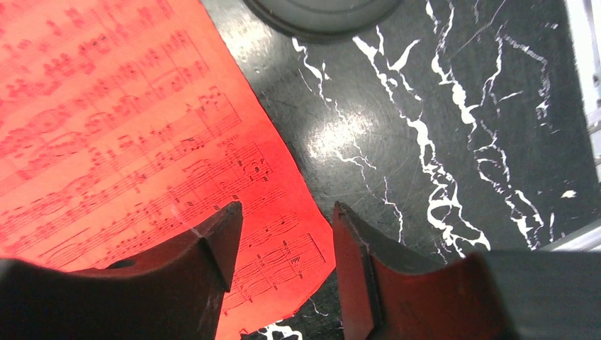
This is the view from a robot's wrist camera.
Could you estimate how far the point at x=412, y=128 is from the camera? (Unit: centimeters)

20.5 cm

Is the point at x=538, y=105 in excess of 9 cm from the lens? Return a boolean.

true

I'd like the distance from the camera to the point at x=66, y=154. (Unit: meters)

0.183 m

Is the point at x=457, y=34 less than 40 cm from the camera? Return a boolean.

true

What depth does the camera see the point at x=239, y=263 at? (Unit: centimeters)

21.8 cm

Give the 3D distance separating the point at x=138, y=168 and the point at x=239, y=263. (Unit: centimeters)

9.3 cm

